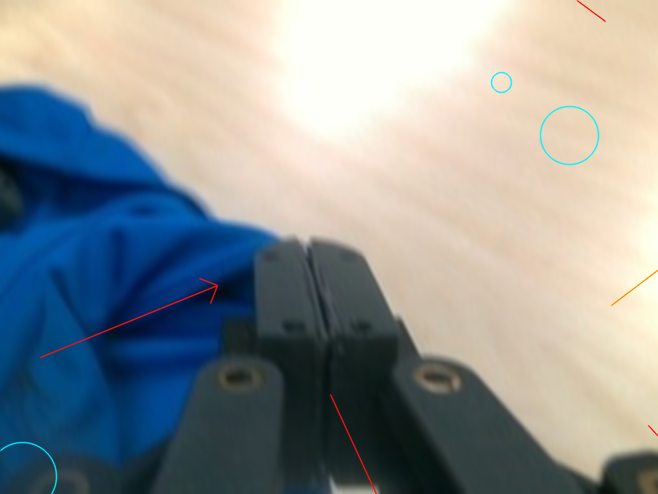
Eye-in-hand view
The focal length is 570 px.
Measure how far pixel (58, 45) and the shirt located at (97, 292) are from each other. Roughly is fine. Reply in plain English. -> It's about 0.18 m.
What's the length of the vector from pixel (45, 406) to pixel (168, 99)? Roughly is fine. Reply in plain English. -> Approximately 0.16 m.
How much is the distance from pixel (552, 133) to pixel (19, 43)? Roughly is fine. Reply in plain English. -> My estimate is 0.27 m.
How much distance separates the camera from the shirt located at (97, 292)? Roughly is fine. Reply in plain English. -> Estimated at 0.16 m.
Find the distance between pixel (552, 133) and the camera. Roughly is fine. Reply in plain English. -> It's about 0.27 m away.
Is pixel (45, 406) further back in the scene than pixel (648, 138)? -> No
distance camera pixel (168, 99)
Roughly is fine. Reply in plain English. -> The camera is 0.26 m from pixel (168, 99).
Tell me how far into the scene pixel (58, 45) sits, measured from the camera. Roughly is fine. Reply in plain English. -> Roughly 0.28 m.
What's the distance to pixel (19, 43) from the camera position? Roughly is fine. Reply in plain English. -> Looks like 0.28 m.
